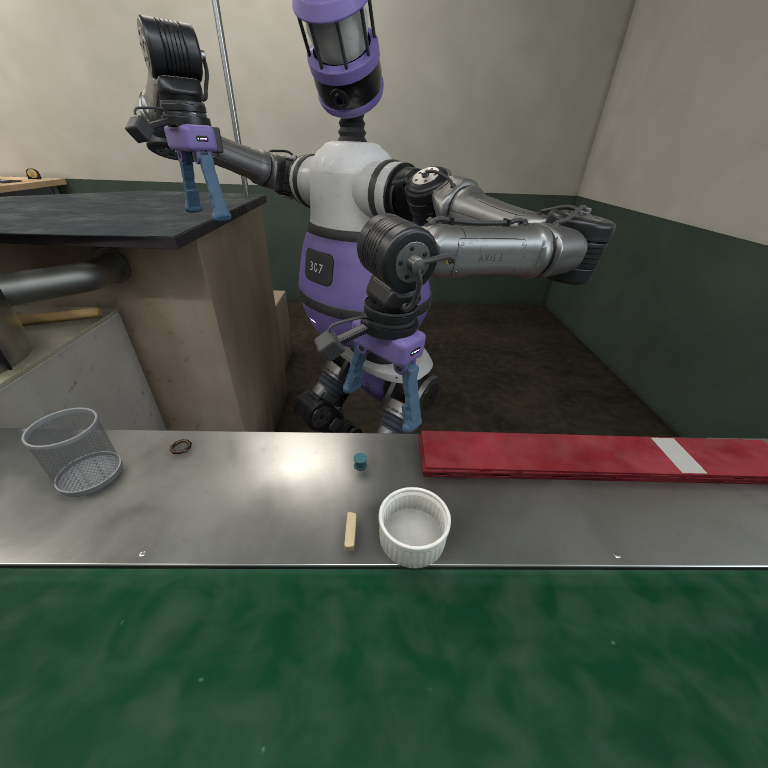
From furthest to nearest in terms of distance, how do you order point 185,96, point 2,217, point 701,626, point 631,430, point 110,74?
point 110,74 > point 631,430 > point 2,217 > point 185,96 > point 701,626

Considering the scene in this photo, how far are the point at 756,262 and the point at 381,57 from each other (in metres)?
2.400

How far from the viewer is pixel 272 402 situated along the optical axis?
5.611 ft

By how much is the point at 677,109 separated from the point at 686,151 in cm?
26.5

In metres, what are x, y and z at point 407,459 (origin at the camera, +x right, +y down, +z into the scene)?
(0.039, 0.124, 0.588)

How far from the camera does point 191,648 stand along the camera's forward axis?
0.364 metres

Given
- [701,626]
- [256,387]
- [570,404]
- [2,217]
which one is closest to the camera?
[701,626]

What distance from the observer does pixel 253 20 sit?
2216 millimetres

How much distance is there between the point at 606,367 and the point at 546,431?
93.0 cm

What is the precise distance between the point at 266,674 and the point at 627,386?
2463 millimetres

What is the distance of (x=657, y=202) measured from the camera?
1993 millimetres

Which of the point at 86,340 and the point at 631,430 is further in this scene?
the point at 631,430

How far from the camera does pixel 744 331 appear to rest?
4.949ft

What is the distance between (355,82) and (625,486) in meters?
0.899

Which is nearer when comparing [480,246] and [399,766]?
[399,766]

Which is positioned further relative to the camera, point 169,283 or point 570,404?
point 570,404

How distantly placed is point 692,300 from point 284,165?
196.4 cm

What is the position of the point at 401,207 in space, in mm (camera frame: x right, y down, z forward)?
(39, -389, 787)

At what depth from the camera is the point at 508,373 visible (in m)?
2.275

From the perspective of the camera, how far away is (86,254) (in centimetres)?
97.8

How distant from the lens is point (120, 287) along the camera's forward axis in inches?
40.58

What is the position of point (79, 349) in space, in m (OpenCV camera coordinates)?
(-0.791, -0.090, 0.927)

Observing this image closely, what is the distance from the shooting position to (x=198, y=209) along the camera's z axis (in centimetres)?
67.3
